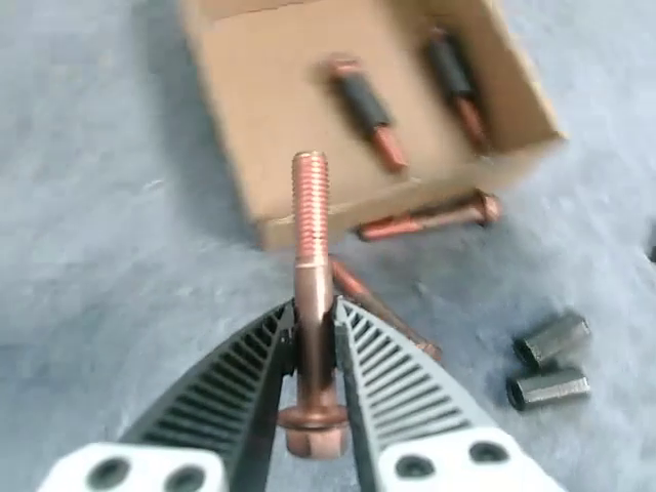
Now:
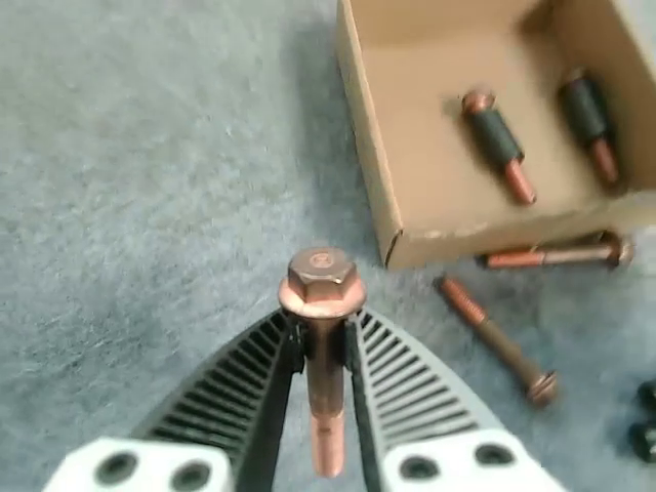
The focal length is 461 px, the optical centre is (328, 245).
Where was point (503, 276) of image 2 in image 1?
[381, 245]
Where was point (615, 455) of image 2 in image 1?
[495, 406]
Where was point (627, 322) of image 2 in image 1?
[501, 276]
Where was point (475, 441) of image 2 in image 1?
on the gripper
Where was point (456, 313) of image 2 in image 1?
[339, 289]
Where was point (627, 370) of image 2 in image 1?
[503, 323]
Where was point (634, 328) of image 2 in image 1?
[508, 282]
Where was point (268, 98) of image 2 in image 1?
[117, 79]
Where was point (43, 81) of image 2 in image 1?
out of view
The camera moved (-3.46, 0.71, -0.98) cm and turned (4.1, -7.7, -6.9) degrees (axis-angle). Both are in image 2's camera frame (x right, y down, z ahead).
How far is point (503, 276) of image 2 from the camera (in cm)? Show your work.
Same point in image 1: (381, 245)
Lens distortion: small
Corrected for the turn = (381, 245) rotated by (-4.1, 7.7, 6.9) degrees = (443, 289)
Parallax in x = 443 − 503 = -60 px
Pixels from centre = 443 − 328 = 115 px
Depth = (focal length × move right − pixels from centre × move ahead) ÷ parallax = (461 × (-3.46) − 115 × (-0.98)) ÷ (-60) = (-1595.06 − (-112.7)) ÷ (-60) = -1482.36 ÷ (-60) = 24.7 cm
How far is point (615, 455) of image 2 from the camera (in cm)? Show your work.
Same point in image 1: (495, 406)
Lens distortion: small
Corrected for the turn = (495, 406) rotated by (-4.1, 7.7, 6.9) degrees = (550, 480)
Parallax in x = 550 − 615 = -65 px
Pixels from centre = 550 − 328 = 222 px
Depth = (focal length × move right − pixels from centre × move ahead) ÷ parallax = (461 × (-3.46) − 222 × (-0.98)) ÷ (-65) = (-1595.06 − (-217.56)) ÷ (-65) = -1377.5 ÷ (-65) = 21.2 cm
